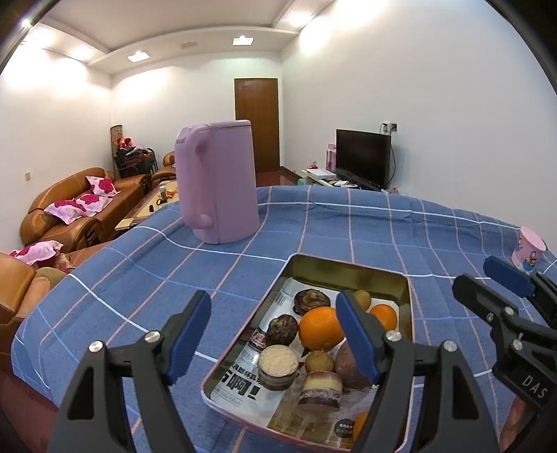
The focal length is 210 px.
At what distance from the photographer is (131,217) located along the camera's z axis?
1.42 meters

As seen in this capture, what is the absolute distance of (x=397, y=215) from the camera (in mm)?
394

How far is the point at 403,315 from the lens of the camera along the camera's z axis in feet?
0.62

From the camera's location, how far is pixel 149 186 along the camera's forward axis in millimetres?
3033

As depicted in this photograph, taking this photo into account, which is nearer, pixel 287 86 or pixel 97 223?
pixel 97 223

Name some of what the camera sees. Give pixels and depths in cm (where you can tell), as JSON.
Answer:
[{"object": "dark brown fruit", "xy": [282, 325], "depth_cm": 18.0}, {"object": "pink cartoon cup", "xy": [531, 250]}, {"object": "pink tin tray", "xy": [348, 270], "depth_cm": 24.7}, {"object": "TV", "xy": [362, 162], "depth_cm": 168.8}, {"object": "tall pink kettle", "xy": [216, 185], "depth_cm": 33.5}, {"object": "large orange", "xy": [320, 332], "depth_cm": 17.0}]

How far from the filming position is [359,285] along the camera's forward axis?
25.0 cm

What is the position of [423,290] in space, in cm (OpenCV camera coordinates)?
(21.9, 7.6, 24.7)

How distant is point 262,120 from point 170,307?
4424 mm

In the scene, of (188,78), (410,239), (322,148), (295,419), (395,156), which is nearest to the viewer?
(295,419)

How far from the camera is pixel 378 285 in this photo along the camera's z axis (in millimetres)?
236

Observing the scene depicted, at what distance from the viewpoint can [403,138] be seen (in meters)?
1.30

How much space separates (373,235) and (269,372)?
1.087 ft

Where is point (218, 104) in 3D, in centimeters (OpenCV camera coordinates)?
(-105.6, -261.8, 347.7)

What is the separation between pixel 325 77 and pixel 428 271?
2813 mm

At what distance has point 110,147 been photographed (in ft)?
9.77

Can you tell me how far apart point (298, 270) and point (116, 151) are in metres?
4.31

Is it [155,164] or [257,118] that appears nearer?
[155,164]
